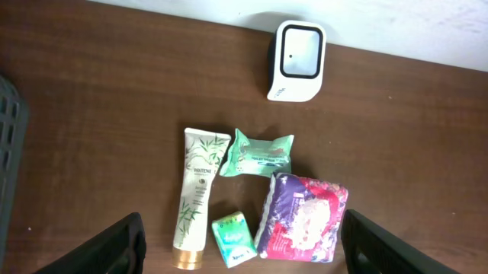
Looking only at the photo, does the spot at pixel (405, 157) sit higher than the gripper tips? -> yes
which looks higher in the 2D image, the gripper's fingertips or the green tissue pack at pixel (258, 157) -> the green tissue pack at pixel (258, 157)
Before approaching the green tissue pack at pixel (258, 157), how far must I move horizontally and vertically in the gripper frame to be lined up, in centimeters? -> 2 right, then 14 down
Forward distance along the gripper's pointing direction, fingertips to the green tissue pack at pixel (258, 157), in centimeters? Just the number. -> 28
